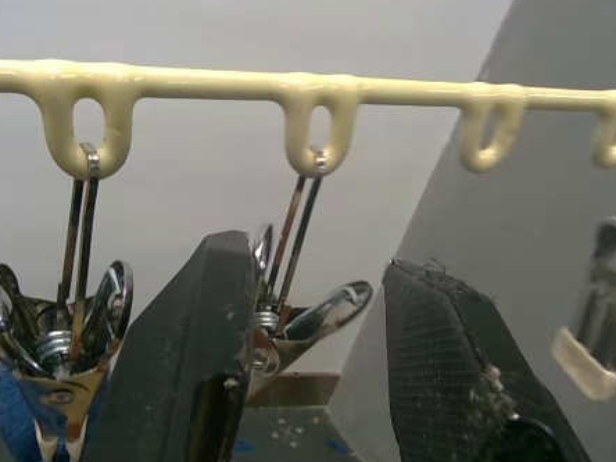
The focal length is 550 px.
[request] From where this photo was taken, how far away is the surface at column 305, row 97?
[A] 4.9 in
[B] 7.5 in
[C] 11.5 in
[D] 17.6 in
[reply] [A]
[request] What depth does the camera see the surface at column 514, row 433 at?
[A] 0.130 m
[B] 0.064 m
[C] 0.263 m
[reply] [B]
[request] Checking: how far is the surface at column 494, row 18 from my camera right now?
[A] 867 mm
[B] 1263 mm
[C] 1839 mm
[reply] [A]
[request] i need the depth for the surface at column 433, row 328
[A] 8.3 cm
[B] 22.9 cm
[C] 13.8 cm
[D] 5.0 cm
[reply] [A]
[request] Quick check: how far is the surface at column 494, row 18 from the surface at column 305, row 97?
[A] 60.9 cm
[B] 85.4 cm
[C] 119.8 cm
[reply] [B]
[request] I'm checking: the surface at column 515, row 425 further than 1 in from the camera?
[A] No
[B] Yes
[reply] [B]
